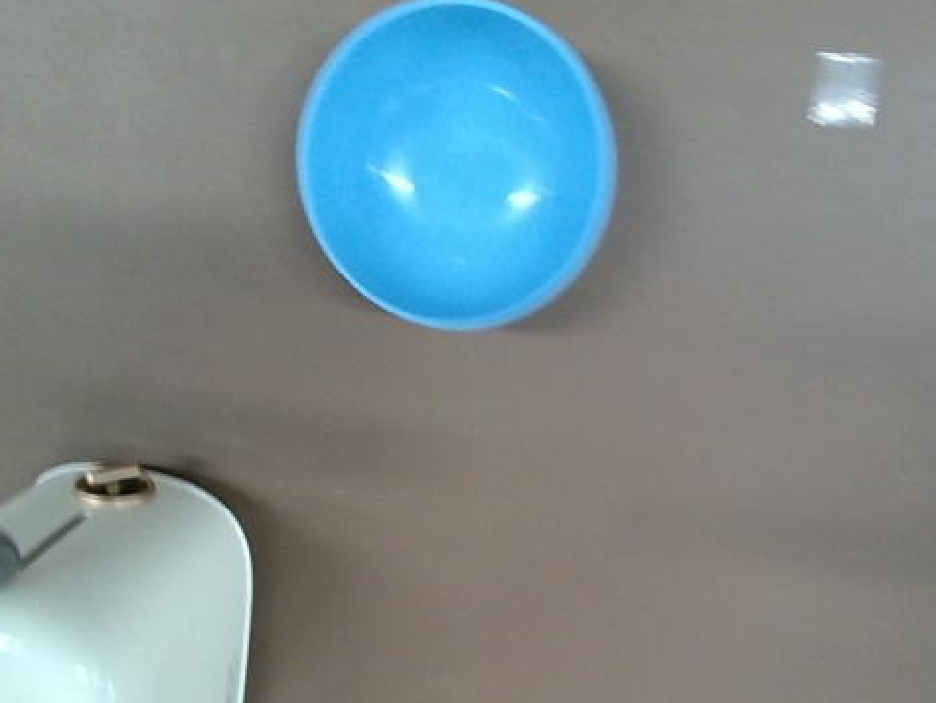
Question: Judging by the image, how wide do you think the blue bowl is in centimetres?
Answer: 13.7

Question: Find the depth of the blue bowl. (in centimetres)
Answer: 37.1

